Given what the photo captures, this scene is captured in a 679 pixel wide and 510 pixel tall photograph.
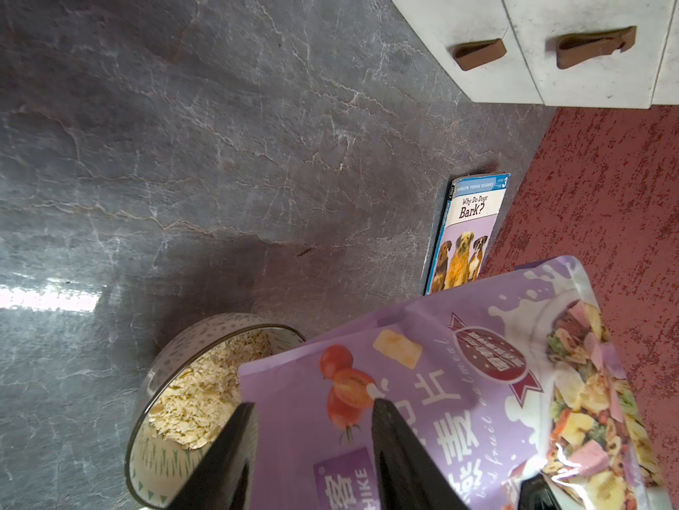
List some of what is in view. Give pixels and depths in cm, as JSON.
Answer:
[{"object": "round breakfast bowl", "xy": [175, 352], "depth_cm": 14.4}]

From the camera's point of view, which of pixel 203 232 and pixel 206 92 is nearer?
pixel 206 92

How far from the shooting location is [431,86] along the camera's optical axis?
0.299 m

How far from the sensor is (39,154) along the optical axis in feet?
0.373

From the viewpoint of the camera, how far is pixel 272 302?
24.3cm

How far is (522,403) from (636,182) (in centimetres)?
65.6

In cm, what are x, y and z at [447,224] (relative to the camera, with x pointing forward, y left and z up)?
(42.2, -15.1, 4.0)

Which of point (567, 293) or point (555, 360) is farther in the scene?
point (567, 293)

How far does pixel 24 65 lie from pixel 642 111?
87.4 centimetres

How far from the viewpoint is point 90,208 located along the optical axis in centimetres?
13.3

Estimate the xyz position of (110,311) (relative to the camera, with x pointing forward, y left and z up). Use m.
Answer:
(0.154, 0.132, -0.031)

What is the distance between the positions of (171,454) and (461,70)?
0.389 m

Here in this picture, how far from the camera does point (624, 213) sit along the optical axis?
0.580 metres

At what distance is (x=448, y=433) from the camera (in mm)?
135

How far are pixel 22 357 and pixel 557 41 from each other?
378 millimetres

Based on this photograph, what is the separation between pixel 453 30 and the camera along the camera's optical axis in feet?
0.785

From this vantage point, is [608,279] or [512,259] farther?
[512,259]

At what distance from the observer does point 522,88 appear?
0.303 m
